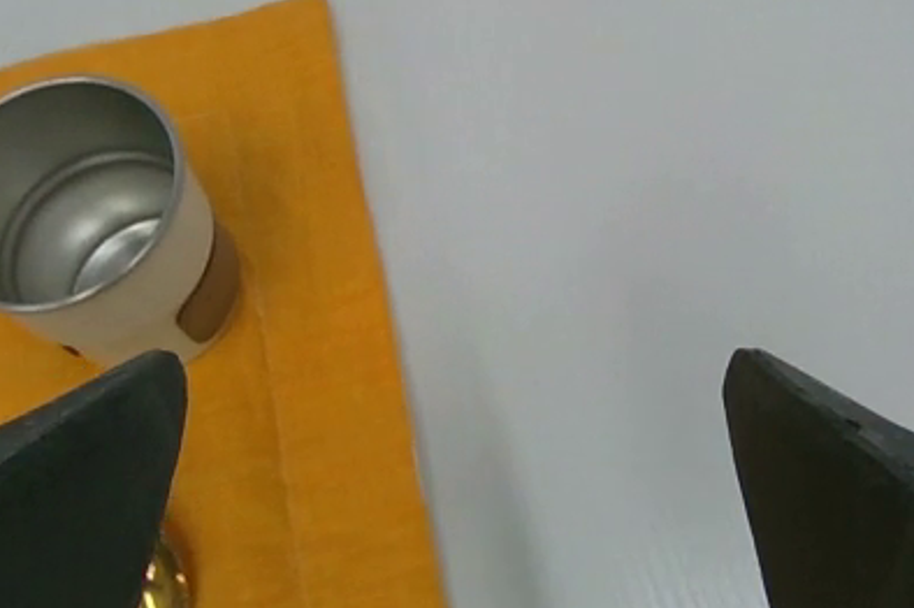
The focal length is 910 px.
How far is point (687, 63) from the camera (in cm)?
36.7
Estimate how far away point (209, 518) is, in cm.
30.1
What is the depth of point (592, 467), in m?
0.303
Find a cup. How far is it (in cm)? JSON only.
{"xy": [66, 221], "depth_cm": 31.0}
